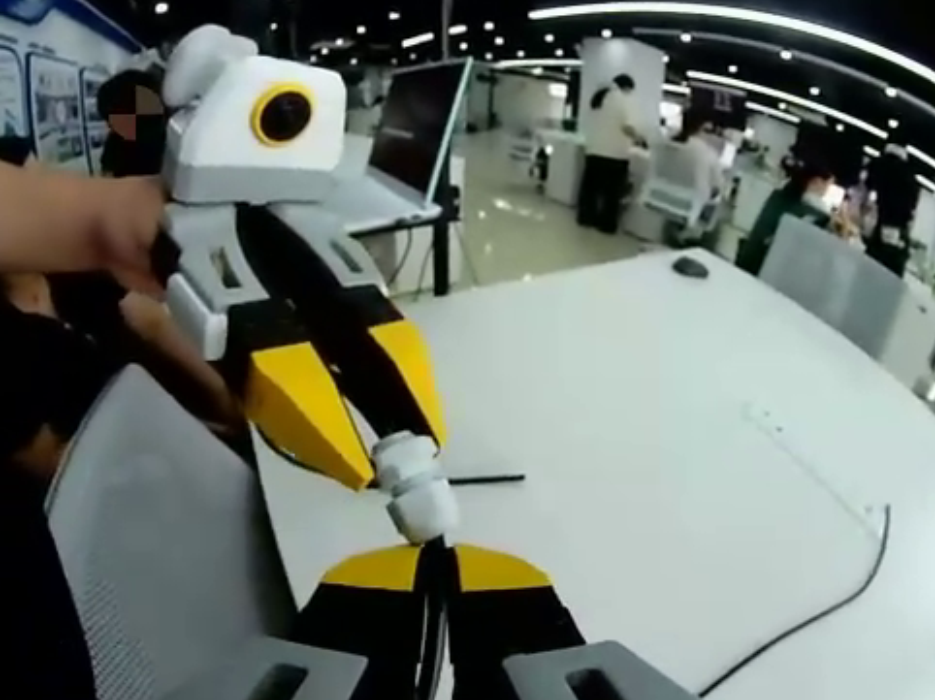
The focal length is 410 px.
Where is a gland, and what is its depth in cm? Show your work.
Position in the image: (418, 485)
Endpoints: (390, 497), (447, 477)
Size in the image = sqrt((447 - 390)^2 + (497 - 477)^2) = 60 px
True size: about 1.7 cm
Distance = focal length * true size / size in the image = 410 * 1.7 / 60 = 11.6 cm
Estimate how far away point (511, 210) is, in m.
3.822
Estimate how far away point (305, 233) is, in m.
0.163
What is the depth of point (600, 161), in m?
3.117
